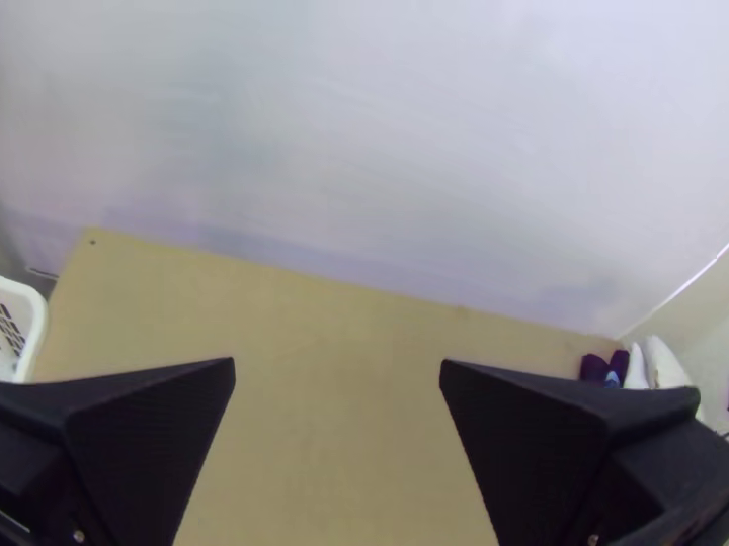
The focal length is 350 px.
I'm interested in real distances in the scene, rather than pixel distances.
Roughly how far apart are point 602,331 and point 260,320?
1.075 metres

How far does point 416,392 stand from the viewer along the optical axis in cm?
44.5

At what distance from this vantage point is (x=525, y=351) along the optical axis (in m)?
0.581

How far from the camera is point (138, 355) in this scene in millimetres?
326

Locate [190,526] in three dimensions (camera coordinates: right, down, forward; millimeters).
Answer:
(-165, 250, 244)

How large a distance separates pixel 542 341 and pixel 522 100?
44.2cm

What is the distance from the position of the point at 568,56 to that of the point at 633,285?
71.2cm

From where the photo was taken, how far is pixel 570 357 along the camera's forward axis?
24.75 inches

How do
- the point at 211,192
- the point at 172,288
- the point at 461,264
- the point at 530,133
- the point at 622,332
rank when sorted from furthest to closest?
the point at 622,332 → the point at 461,264 → the point at 211,192 → the point at 530,133 → the point at 172,288

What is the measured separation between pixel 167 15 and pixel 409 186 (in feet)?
1.412

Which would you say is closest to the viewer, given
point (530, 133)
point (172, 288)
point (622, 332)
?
point (172, 288)

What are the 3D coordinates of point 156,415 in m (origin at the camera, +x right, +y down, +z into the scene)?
(-0.043, 0.030, 0.059)

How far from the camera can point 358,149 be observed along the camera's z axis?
0.477 metres

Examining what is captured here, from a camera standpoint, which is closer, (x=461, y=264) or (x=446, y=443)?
(x=446, y=443)

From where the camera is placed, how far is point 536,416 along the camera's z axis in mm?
62

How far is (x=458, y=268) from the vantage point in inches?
27.11

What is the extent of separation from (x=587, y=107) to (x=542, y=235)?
0.907 feet

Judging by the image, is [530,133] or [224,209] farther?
[224,209]

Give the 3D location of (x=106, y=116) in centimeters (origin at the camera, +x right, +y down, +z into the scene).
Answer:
(-38.1, -24.1, 38.0)

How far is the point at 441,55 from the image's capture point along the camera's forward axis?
0.368 metres

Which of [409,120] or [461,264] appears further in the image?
[461,264]

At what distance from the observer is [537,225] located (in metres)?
0.601

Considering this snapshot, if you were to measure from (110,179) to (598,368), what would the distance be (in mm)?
984
